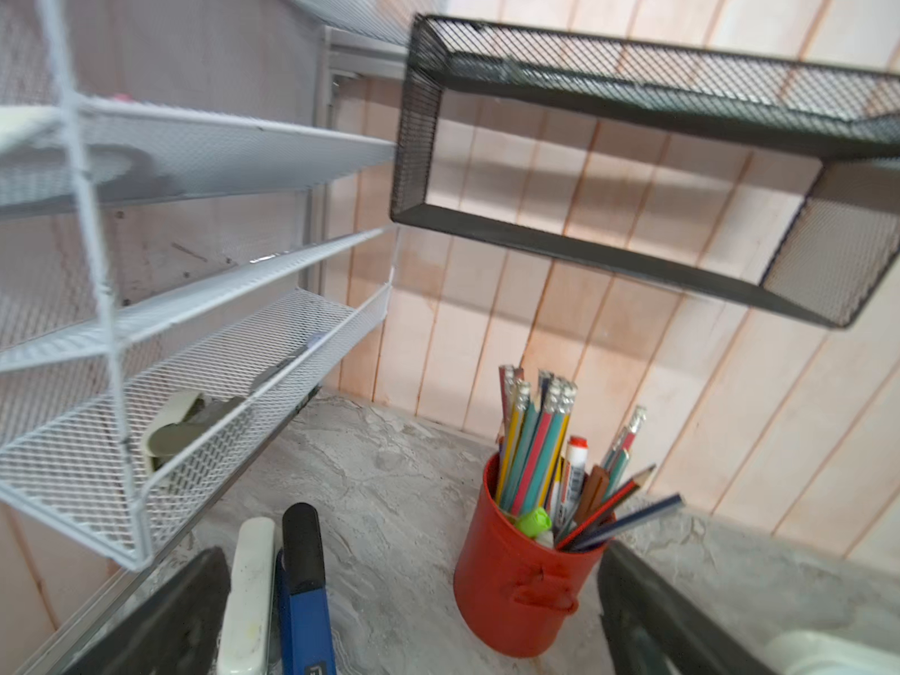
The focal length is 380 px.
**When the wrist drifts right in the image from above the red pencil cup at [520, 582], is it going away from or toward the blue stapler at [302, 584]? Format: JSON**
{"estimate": "away from"}

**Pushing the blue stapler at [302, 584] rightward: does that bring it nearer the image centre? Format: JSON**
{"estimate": "yes"}

